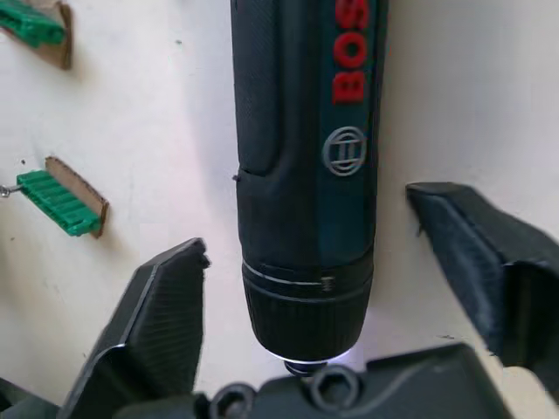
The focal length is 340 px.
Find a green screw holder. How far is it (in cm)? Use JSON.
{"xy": [41, 188], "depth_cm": 19.8}
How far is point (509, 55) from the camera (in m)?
0.09
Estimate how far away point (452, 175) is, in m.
0.10
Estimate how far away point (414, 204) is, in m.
0.10
